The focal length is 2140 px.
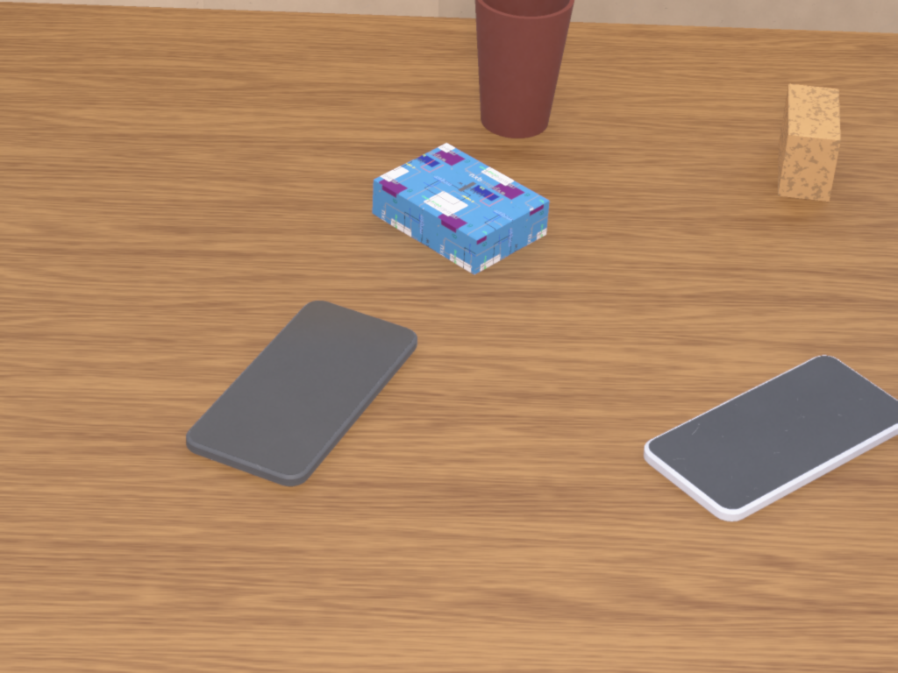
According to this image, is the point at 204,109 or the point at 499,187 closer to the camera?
the point at 499,187

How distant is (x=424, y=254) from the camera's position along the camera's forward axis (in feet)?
4.400

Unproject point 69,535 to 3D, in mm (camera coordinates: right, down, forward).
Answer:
(-199, 105, 1118)

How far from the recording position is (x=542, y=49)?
4.627 feet

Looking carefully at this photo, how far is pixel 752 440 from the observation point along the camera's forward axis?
1197mm

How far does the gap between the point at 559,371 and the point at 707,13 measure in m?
0.510

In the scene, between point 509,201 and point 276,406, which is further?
point 509,201

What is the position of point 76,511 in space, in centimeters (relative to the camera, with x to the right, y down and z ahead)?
(-19.8, 9.3, 113.4)

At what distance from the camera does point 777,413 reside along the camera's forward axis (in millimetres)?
1218

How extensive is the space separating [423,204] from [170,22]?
0.328m

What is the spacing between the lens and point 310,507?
3.758 feet

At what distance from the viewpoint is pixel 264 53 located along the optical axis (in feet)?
5.031

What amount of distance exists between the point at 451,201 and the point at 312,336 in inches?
5.78

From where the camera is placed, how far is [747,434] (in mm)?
1202

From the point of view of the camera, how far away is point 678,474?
117.1 centimetres

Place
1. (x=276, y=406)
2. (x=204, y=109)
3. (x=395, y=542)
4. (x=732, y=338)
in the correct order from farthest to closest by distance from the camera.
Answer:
(x=204, y=109) > (x=732, y=338) > (x=276, y=406) > (x=395, y=542)

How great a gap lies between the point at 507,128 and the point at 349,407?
32.3 centimetres

